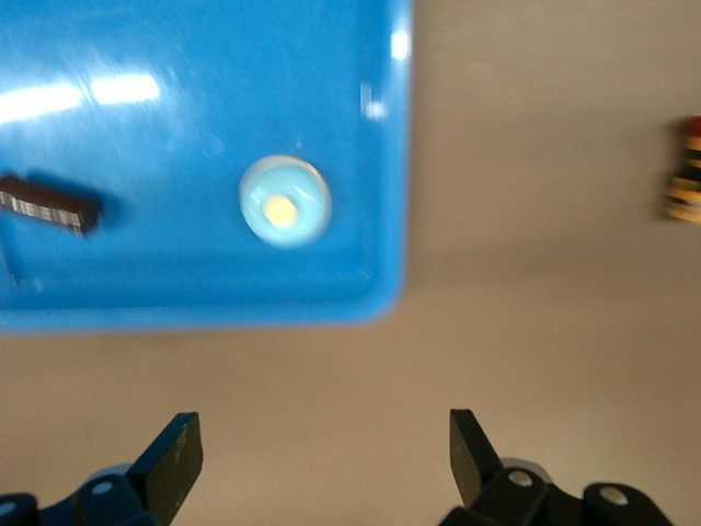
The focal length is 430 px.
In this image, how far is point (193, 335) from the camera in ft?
1.191

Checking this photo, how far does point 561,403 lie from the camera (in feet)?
1.319

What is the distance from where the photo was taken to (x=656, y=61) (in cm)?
30.4

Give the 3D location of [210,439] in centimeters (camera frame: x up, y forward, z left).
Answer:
(-16.6, 40.0, 13.5)

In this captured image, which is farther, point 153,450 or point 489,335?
point 489,335

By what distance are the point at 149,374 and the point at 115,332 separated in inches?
1.86

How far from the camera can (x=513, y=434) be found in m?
0.412

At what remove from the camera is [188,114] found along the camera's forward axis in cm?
30.1

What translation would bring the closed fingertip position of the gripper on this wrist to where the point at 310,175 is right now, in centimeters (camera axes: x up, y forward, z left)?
(12.1, 12.8, 1.8)

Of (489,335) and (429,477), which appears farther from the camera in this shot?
(429,477)

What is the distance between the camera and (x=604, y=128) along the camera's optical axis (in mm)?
318

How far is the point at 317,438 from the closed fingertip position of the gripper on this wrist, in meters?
0.265

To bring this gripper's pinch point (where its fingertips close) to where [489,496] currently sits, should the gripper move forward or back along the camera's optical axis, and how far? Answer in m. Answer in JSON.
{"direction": "back", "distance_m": 0.066}

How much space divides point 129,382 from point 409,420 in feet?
0.844

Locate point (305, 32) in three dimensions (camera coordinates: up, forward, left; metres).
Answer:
(0.158, 0.286, 0.033)

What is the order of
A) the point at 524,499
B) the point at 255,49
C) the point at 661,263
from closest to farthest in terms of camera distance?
1. the point at 524,499
2. the point at 255,49
3. the point at 661,263

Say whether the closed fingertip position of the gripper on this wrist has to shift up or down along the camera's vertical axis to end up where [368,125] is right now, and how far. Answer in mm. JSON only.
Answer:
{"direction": "up", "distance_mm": 160}

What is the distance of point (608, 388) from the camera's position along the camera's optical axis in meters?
0.398

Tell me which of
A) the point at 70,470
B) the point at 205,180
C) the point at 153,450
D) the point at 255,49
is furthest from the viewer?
the point at 70,470

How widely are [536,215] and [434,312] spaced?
11.5 cm

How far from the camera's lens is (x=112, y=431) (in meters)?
0.393

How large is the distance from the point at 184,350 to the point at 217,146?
0.177m

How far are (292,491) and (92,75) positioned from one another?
1.322 feet

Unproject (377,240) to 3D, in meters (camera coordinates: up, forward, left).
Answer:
(0.018, 0.320, -0.018)

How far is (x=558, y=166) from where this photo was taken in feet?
1.069

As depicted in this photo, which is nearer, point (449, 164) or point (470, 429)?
point (470, 429)

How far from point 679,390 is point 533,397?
14.2 cm
